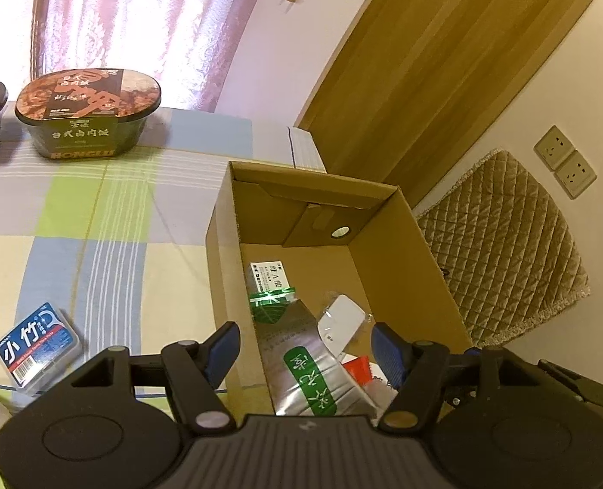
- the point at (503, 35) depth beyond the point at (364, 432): 43 centimeters.
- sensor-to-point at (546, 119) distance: 58 centimeters.
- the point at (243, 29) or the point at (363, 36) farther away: The point at (243, 29).
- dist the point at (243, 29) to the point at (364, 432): 139 centimeters.
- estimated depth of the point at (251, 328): 21 centimeters.
